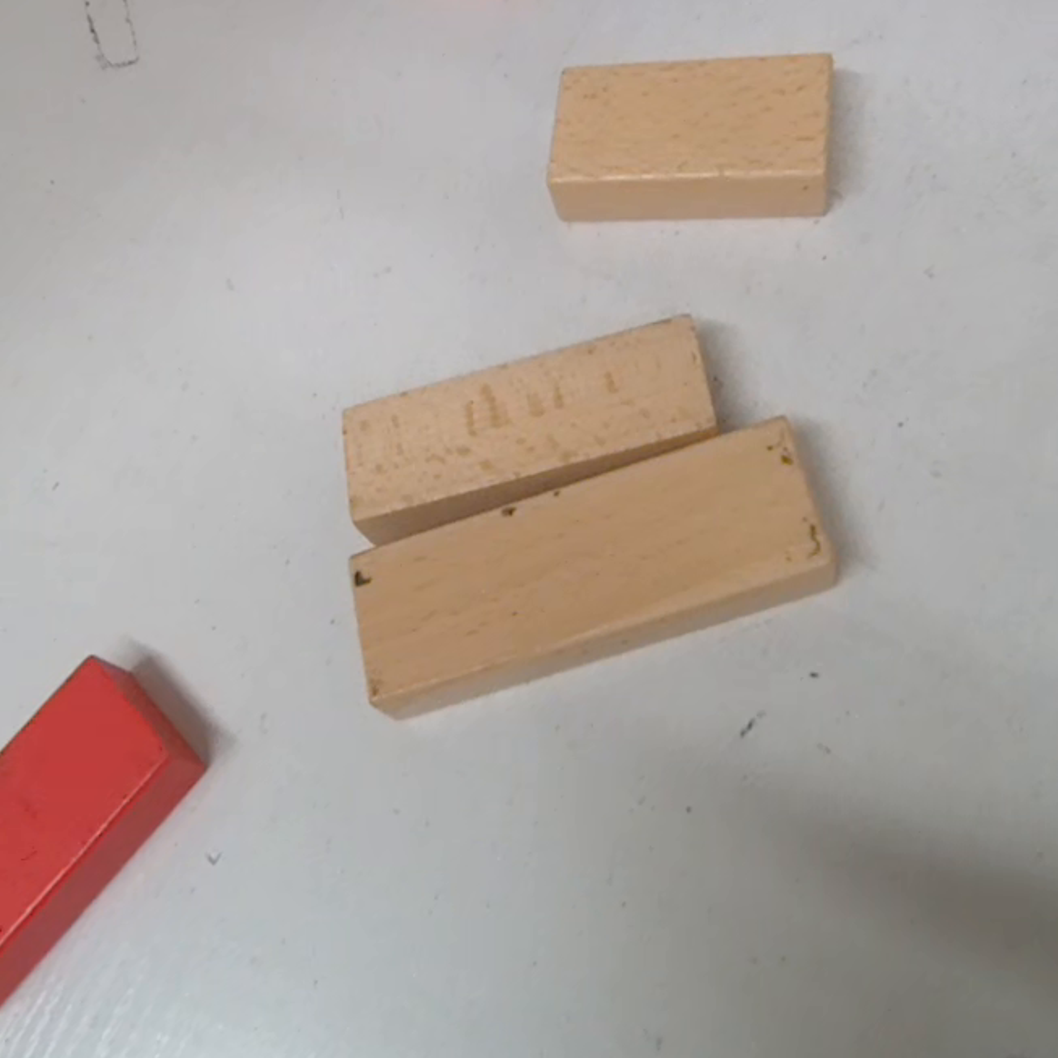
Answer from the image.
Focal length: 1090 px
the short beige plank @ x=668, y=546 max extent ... 0.090m.
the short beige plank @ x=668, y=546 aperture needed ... 0.032m.
